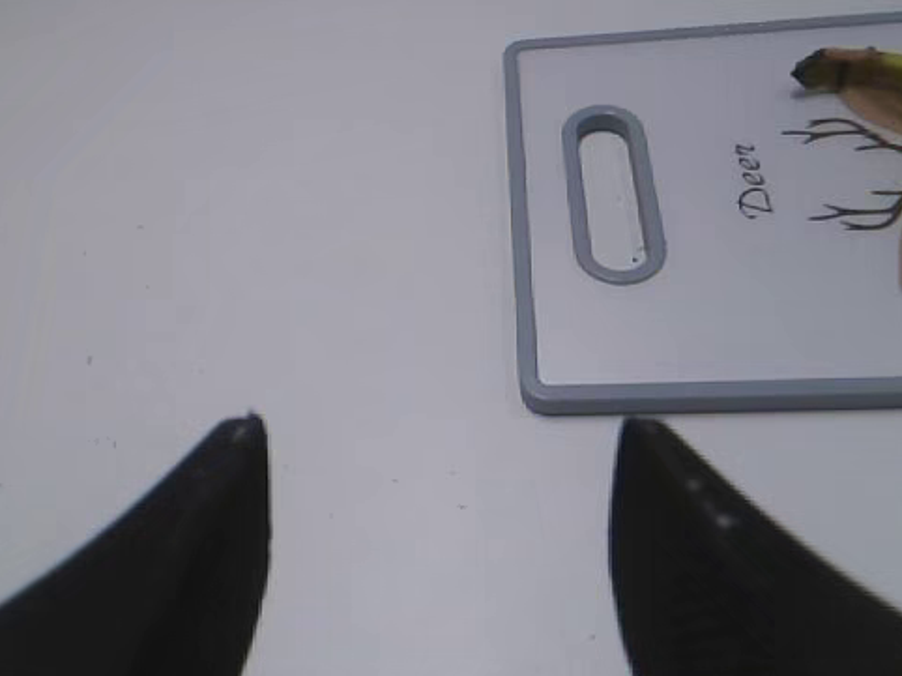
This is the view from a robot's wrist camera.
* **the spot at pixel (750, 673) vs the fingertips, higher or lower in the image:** lower
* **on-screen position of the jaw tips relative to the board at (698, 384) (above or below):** below
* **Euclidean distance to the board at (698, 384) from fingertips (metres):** 0.266
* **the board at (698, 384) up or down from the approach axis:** down
